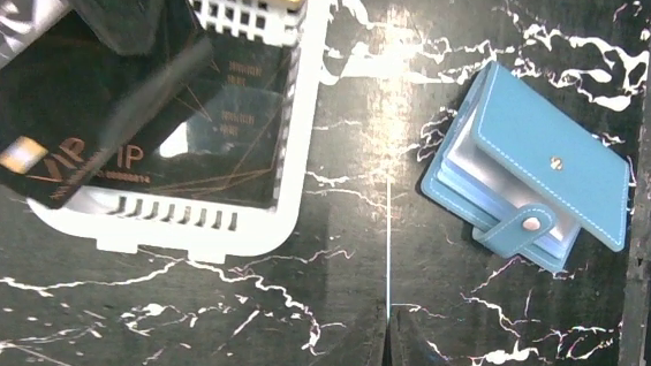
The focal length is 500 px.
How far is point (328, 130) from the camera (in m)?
0.262
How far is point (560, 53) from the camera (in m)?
0.296
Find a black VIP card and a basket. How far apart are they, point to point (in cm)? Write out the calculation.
Black VIP card: at (48, 117), depth ≈ 17.4 cm
Basket: at (129, 220), depth ≈ 20.9 cm
Offset in the image plane ≈ 3.5 cm
Depth offset = 20.9 - 17.4 = 3.5 cm
Distance = sqrt(offset in the image plane^2 + depth offset^2) = sqrt(3.5^2 + 3.5^2) = 4.9 cm
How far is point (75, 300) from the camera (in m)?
0.236
